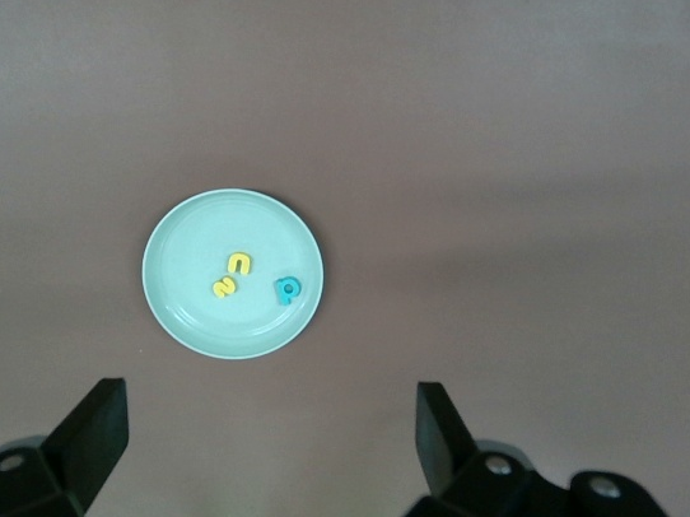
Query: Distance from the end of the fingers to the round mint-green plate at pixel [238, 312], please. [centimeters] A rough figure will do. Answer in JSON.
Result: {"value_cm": 42}
